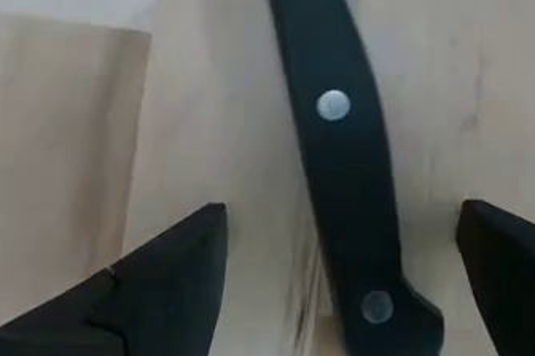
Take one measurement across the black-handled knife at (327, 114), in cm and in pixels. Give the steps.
Real span ≈ 1.6 cm
Opposite edges: (295, 122), (379, 102)
Apparent span = √((379 - 295)² + (122 - 102)²) = 86 px
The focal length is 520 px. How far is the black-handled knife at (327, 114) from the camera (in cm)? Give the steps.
Depth = focal length · real span / apparent span = 520 · 1.6 / 86 = 9.7 cm
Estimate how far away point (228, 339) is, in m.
0.103
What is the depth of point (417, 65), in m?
0.105
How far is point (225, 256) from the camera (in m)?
0.101
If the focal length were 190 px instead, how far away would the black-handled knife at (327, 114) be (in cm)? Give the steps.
Depth = focal length · real span / apparent span = 190 · 1.6 / 86 = 3.5 cm
